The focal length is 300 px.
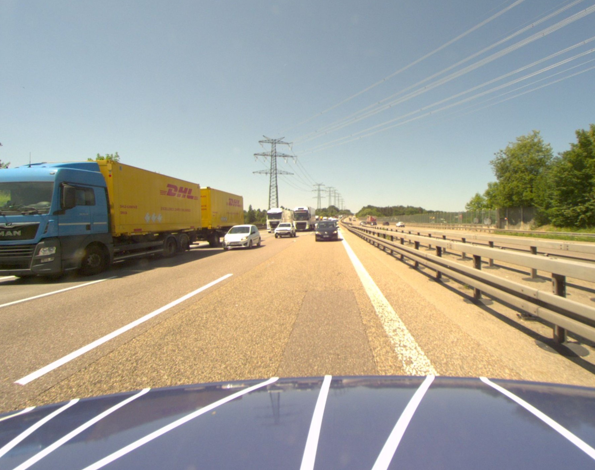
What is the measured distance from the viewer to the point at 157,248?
581 inches

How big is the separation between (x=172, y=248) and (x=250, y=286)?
29.5 ft

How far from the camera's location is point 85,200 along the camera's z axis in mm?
10557

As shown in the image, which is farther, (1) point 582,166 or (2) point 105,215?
(1) point 582,166

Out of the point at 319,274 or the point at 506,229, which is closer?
the point at 319,274

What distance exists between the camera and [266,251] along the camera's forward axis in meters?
17.7

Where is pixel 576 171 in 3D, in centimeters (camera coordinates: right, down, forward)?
(2933, -657, 2855)

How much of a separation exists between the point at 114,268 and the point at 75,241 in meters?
3.45

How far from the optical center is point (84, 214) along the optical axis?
10.4 metres

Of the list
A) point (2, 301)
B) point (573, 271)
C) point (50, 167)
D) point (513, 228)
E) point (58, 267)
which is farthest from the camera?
point (513, 228)

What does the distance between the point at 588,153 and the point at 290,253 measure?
114 feet

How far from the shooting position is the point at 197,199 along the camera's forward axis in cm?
1833

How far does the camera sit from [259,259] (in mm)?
14161

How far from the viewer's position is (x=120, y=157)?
2637cm

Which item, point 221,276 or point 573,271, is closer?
point 573,271

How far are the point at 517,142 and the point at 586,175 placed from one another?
52.9ft

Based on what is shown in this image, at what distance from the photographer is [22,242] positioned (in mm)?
9282

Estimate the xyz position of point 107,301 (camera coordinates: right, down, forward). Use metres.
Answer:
(-4.25, 1.49, 7.45)

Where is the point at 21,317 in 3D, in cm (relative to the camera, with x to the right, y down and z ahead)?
(-524, 157, 650)

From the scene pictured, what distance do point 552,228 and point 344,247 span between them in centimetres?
3254

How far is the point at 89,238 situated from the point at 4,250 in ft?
6.22

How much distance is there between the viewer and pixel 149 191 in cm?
1374

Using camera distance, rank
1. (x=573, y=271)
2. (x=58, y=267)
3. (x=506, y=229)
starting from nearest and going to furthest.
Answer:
(x=573, y=271)
(x=58, y=267)
(x=506, y=229)
